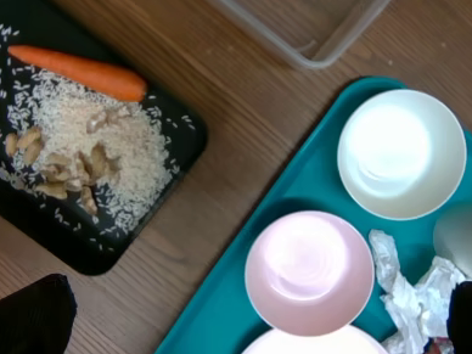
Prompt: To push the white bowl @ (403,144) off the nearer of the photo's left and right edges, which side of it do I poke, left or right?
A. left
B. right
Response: A. left

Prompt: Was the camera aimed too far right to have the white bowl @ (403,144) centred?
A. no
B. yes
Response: A. no

